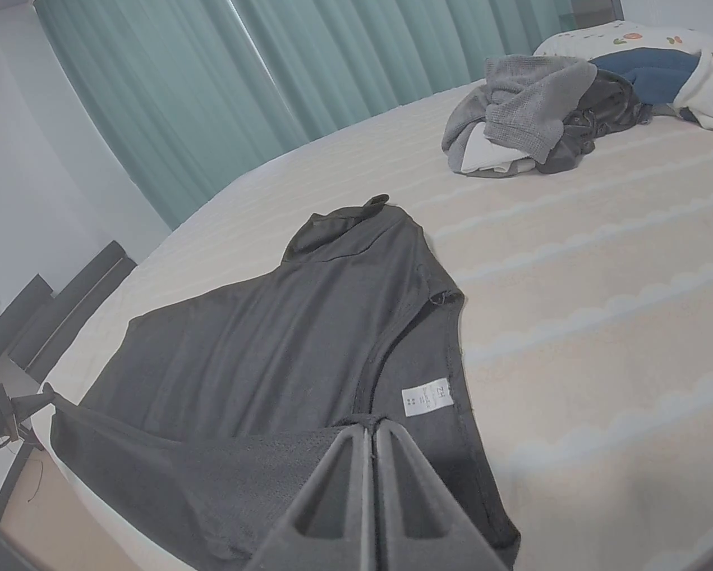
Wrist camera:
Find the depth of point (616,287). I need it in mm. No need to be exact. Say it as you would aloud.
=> One hundred sixty-five millimetres
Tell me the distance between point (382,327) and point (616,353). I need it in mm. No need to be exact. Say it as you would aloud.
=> One hundred seventy millimetres
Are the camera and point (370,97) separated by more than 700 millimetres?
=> Yes
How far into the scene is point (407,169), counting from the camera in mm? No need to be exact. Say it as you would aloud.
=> Four hundred eighty-nine millimetres
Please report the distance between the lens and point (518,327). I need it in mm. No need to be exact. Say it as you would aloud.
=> One hundred eighty-seven millimetres
